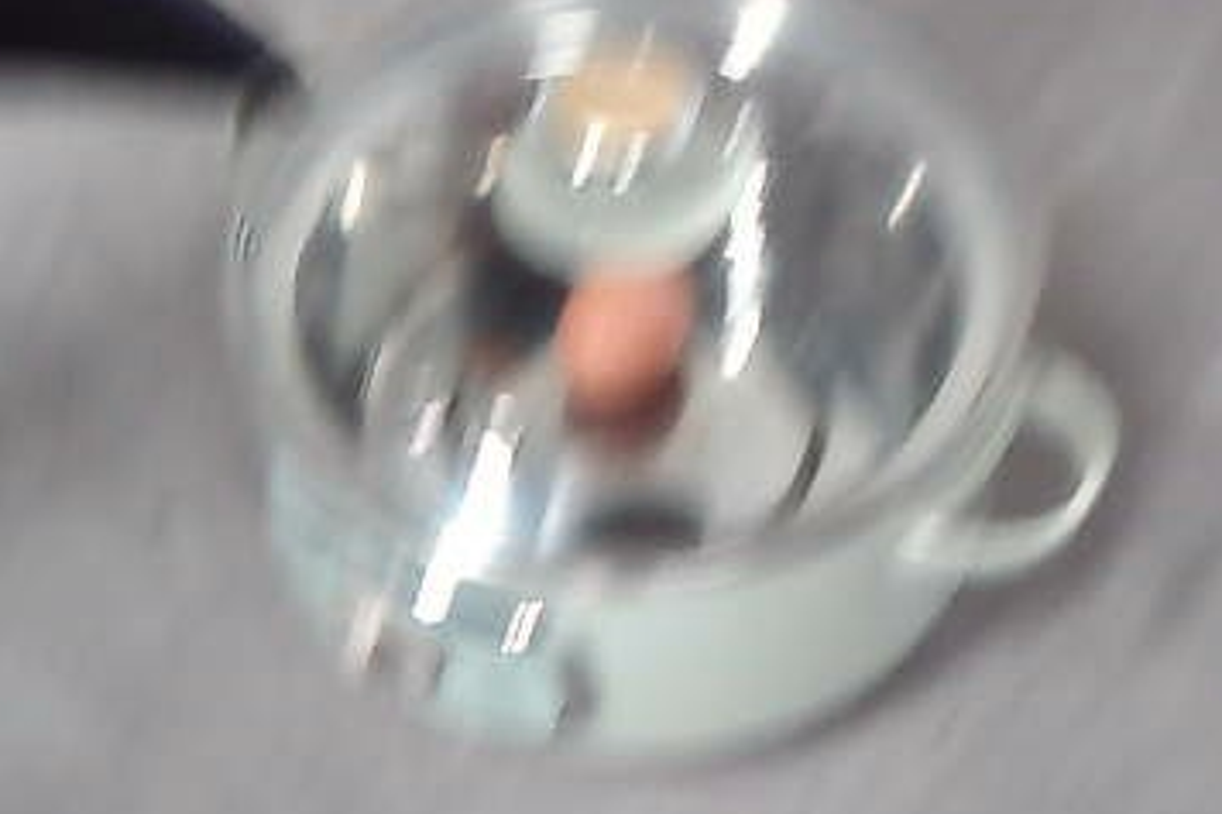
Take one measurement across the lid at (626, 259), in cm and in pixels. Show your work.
Physical span: about 23.5 cm
Endpoints: (237, 282), (1028, 237)
Span in pixels = sqrt((1028 - 237)^2 + (282 - 237)^2) = 792 px
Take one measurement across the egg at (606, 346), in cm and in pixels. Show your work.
Physical span: about 4.6 cm
Endpoints: (554, 349), (688, 343)
Span in pixels = sqrt((688 - 554)^2 + (349 - 343)^2) = 134 px
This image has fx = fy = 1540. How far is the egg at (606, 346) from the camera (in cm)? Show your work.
Distance = focal length * physical span / span in pixels = 1540 * 4.6 / 134 = 52.9 cm
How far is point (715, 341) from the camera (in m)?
0.574
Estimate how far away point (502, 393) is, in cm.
57.5
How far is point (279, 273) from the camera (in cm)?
47.7
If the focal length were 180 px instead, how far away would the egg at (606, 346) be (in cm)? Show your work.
Distance = focal length * physical span / span in pixels = 180 * 4.6 / 134 = 6.2 cm
